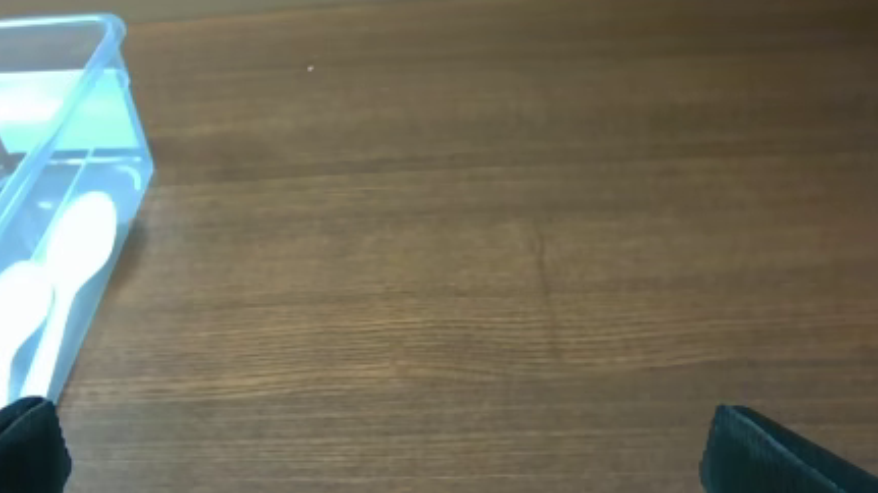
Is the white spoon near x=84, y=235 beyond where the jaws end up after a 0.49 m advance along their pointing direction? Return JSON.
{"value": false}

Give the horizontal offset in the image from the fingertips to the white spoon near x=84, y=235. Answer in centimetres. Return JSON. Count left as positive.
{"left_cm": 16.3}

